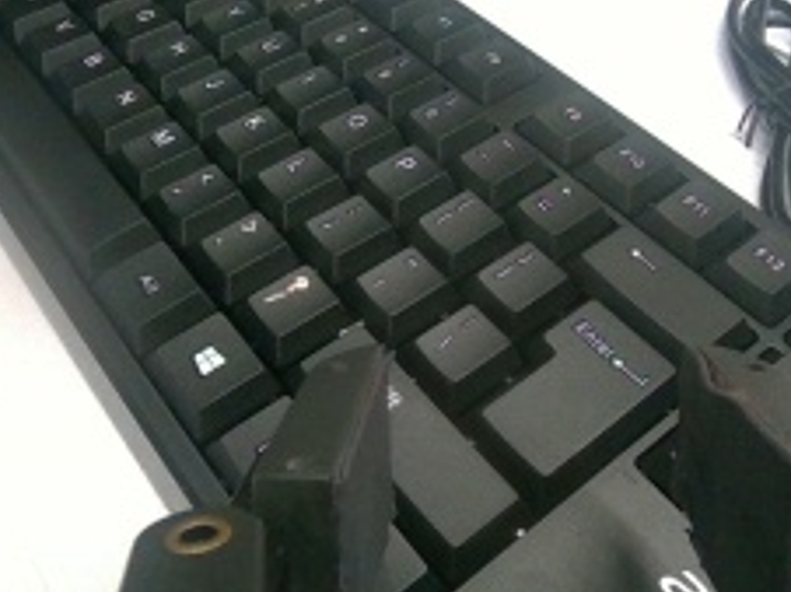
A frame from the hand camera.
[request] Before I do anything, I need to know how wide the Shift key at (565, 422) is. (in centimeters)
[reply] About 2.0cm
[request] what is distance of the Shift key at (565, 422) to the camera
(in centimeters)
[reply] About 13.2cm
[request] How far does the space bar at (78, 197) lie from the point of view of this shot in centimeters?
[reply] About 16.4cm
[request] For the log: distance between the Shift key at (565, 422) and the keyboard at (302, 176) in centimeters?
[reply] About 8.0cm
